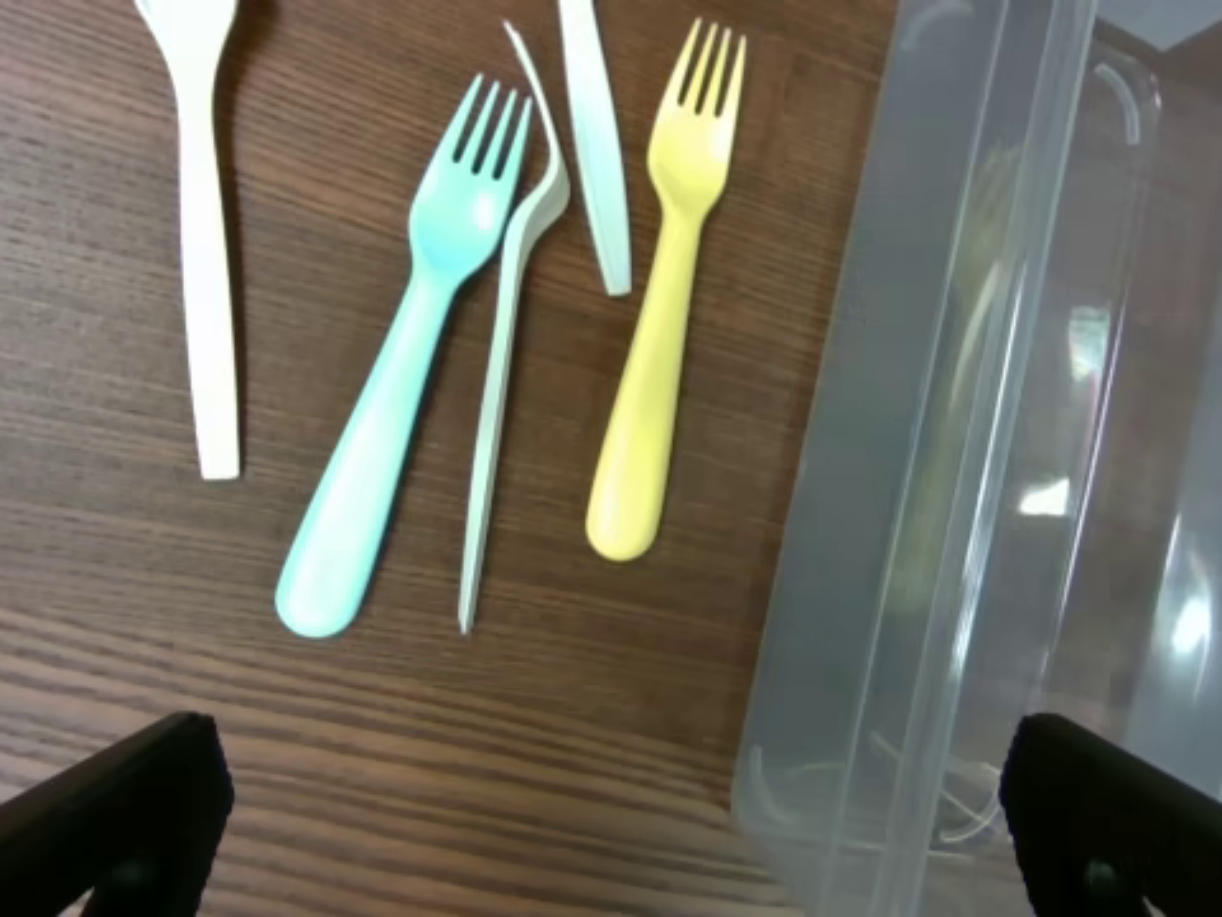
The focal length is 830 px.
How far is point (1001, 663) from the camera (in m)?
0.29
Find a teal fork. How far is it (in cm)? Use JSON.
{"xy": [464, 192], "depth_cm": 23.2}
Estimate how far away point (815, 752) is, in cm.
26.8
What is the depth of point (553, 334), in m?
0.24
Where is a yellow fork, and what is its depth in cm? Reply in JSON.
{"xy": [691, 149], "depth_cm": 25.0}
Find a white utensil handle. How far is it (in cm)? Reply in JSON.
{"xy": [204, 258], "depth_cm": 21.5}
